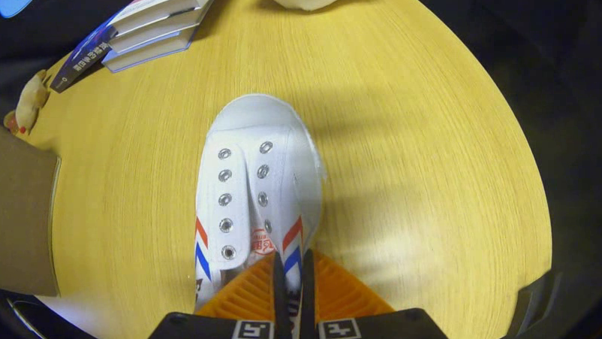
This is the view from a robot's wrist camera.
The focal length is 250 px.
Where in the image can you see the white canvas shoe? Answer "not visible" if you can't see it.
<254, 178>
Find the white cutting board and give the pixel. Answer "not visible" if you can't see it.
not visible
quick q: the surface at <310, 86> under 19 inches from the cam? Yes or no?
yes
